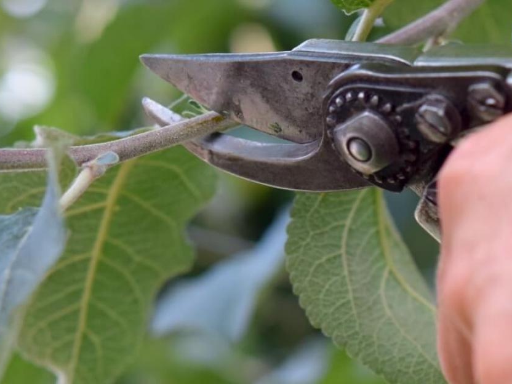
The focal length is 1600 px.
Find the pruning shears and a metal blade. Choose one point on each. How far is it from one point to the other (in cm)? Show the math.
Pruning shears: pixel (364, 106), depth: about 41.2 cm
Metal blade: pixel (256, 87), depth: about 44.3 cm
Gap in the image plane: about 3.0 cm
Depth gap = 44.3 - 41.2 = 3.1 cm
Straight-line distance = sqrt(gap in the image plane^2 + depth gap^2) = sqrt(3.0^2 + 3.1^2) = 4.3 cm
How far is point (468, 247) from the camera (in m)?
0.354
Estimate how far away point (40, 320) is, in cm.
57.1
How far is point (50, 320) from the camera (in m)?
0.573
